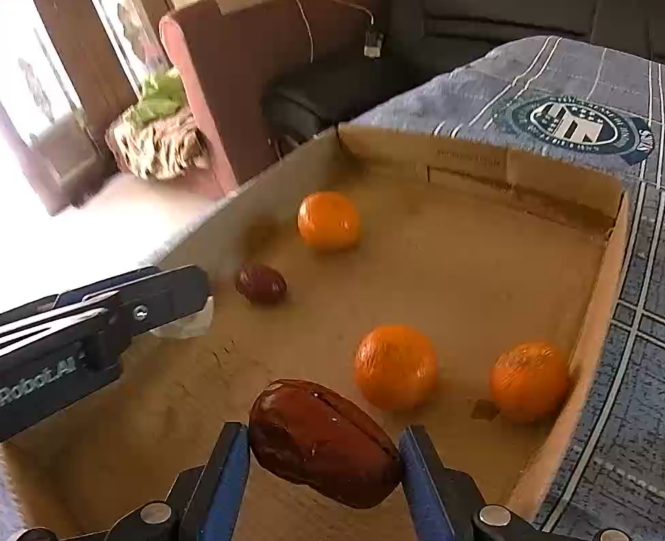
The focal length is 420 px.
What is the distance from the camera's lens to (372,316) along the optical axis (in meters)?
0.20

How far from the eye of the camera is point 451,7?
1.25 meters

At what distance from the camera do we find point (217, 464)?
91mm

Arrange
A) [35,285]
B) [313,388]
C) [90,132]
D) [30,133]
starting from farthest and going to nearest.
[90,132] → [30,133] → [35,285] → [313,388]

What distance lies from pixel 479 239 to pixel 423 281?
0.04 m

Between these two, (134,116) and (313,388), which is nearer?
(313,388)

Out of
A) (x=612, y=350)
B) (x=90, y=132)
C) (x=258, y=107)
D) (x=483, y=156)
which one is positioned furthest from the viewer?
(x=90, y=132)

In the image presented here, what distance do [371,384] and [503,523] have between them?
86 millimetres

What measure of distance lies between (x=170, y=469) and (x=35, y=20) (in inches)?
131.57

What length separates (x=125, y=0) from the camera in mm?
2451

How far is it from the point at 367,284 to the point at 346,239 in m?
0.03

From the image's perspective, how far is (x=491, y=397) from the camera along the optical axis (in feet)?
0.51

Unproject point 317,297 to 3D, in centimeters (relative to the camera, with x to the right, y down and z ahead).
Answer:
(-0.8, 1.4, 21.9)

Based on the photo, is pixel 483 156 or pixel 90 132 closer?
pixel 483 156

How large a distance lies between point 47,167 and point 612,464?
3342mm

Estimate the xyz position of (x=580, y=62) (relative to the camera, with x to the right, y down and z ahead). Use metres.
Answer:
(0.325, -0.286, 0.434)

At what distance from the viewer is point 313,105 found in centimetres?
130.0

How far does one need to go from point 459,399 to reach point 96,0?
353.2 cm

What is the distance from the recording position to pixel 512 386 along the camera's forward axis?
0.453ft

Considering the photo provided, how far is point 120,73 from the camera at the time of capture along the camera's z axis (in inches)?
104.22

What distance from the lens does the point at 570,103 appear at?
349mm

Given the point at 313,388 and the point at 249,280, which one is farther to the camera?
the point at 249,280

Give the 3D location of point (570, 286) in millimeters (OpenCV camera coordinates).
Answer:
(120, 5, 188)
